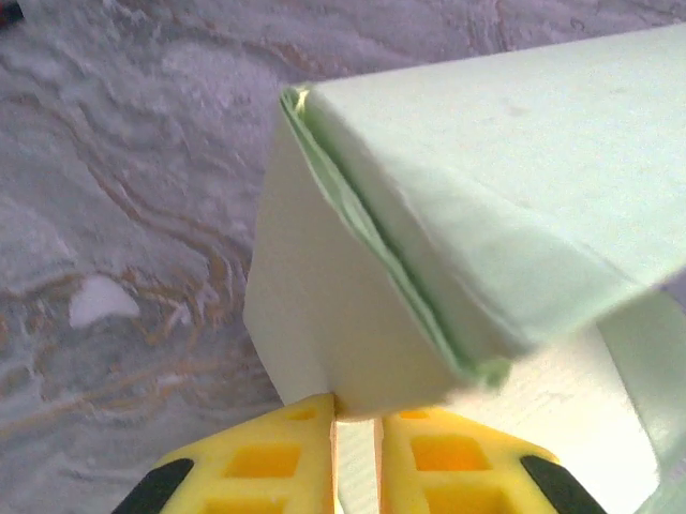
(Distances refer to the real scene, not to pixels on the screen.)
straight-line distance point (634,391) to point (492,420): 8.1 centimetres
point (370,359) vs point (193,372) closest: point (370,359)
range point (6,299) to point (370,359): 13.6 centimetres
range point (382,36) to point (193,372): 21.2 centimetres
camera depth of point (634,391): 20.0 centimetres
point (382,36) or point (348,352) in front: point (348,352)
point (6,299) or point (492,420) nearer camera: point (6,299)
